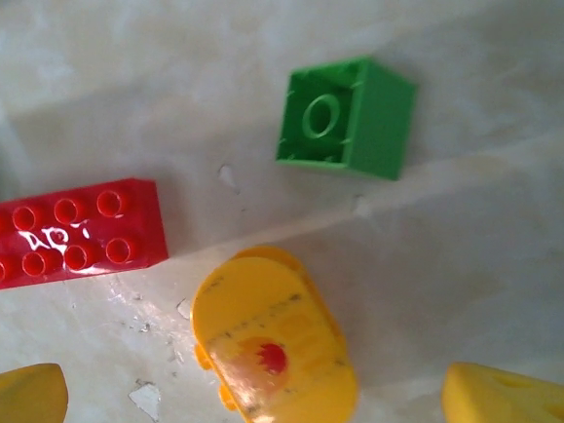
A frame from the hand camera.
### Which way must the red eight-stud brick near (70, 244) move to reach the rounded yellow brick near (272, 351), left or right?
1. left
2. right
2

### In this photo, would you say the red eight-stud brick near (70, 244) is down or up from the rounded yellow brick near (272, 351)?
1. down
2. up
2

